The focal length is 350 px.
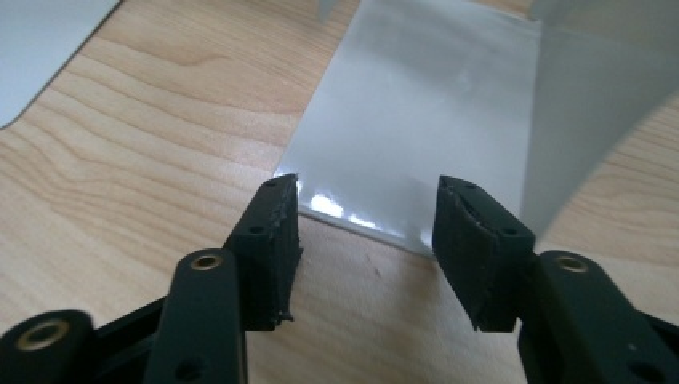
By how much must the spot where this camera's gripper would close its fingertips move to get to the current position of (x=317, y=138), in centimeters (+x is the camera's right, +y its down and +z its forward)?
(-1.7, -2.7, 2.0)

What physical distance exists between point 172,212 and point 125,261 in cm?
2.0

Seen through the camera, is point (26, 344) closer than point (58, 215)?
Yes

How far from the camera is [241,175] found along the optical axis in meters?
0.12

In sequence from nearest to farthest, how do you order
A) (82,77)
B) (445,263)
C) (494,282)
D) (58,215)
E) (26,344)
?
(26,344) → (494,282) → (445,263) → (58,215) → (82,77)

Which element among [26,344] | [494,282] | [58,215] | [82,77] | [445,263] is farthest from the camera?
[82,77]

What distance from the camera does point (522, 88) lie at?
0.15m

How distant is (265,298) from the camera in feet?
0.24

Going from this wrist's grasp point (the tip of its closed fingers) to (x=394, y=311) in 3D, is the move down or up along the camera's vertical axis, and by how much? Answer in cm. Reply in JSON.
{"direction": "down", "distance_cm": 3.0}

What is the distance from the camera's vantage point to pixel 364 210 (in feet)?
0.39

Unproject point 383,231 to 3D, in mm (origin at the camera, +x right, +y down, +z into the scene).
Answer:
(15, 13, 117)

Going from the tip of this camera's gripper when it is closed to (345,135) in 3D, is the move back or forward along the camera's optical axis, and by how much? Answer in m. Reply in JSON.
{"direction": "forward", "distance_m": 0.022}

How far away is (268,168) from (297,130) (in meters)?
0.02

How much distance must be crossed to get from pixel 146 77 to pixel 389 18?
0.11m

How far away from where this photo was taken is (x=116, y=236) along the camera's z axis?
0.11 m

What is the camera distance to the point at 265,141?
0.427 ft

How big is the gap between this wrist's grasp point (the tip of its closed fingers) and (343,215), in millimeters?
10

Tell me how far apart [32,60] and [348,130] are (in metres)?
0.13

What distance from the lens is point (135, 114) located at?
5.20 inches

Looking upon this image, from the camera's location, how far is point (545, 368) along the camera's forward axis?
61mm

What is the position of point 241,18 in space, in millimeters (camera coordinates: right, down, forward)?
(-45, -81, 161)

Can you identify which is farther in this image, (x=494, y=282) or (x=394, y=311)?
(x=394, y=311)

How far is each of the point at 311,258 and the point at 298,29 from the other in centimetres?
10.8

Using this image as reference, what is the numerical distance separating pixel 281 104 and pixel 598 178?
126 mm

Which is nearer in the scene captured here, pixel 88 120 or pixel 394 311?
pixel 394 311

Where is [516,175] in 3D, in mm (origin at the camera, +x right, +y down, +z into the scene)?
(67, -6, 130)

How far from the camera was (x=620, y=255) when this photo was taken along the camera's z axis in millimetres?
118
